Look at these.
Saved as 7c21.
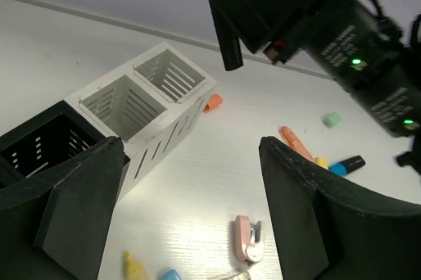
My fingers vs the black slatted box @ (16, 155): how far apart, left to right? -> left 18.5cm
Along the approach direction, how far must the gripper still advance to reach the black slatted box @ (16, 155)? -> 8.6cm
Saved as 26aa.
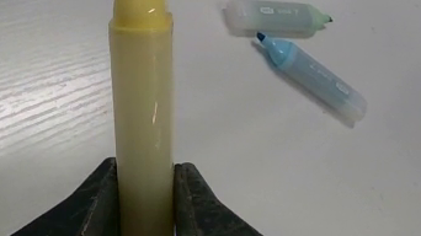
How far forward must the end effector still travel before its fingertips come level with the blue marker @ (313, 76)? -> 16.3cm
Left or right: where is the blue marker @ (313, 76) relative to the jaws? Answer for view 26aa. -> right
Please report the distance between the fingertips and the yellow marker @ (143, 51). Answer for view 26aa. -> 5.5cm
